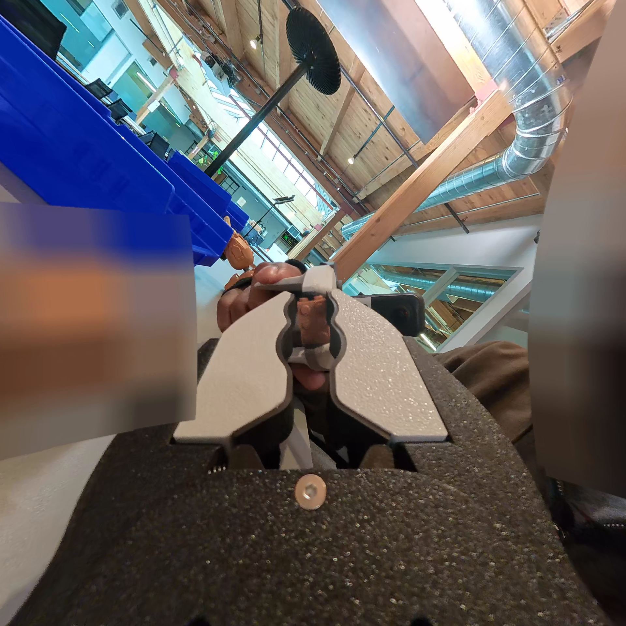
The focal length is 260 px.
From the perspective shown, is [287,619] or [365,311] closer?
[287,619]

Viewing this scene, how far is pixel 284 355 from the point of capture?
0.337 feet

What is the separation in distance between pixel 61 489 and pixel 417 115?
262.8cm

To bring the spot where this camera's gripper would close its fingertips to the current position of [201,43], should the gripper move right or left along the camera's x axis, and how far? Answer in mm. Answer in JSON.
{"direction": "left", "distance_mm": 2089}

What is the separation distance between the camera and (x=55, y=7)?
14.343ft

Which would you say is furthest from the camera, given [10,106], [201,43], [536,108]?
[201,43]

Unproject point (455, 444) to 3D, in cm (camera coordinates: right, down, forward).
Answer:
(3.3, 3.1, 6.2)

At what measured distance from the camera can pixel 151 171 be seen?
0.827 feet

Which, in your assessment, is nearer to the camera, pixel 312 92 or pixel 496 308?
pixel 496 308

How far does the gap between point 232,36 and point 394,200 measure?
536.3cm

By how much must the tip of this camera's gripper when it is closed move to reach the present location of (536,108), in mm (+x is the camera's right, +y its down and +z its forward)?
(1313, -1190, 1396)

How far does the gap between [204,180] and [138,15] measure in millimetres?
7162

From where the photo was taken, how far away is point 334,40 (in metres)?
3.208

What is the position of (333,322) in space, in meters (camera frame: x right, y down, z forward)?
(0.008, 0.004, 0.103)

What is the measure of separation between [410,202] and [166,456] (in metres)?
2.164

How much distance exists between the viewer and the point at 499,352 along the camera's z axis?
13.61 inches

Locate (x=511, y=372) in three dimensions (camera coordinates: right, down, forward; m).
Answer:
(0.240, 0.072, 0.318)

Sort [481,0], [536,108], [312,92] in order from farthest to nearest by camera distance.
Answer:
[312,92], [536,108], [481,0]

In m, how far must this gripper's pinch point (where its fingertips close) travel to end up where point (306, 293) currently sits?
0.003

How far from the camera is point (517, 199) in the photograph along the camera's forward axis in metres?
3.124

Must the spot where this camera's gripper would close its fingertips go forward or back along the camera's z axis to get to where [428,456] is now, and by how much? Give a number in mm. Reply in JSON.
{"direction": "back", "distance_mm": 85}

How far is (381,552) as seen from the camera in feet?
0.139

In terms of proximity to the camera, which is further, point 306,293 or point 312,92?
point 312,92

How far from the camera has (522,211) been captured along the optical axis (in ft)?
9.799

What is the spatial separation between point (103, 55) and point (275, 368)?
25.851ft

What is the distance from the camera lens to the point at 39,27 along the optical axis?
6.793 ft
